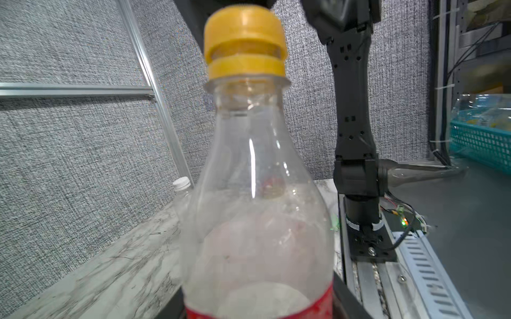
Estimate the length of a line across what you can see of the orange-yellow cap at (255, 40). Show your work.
Real size ≈ 2.6 cm
Edges: (204, 42), (285, 39)
Size in pixels = √((285 − 204)² + (42 − 39)²) = 81 px
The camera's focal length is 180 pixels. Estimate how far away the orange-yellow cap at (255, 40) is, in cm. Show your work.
Distance = focal length × real size / size in pixels = 180 × 2.6 / 81 = 5.8 cm
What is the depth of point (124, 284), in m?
0.397
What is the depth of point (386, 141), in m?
0.587
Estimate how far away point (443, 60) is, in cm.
46.9
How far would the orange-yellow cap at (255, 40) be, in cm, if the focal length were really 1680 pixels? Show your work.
Distance = focal length × real size / size in pixels = 1680 × 2.6 / 81 = 53.9 cm
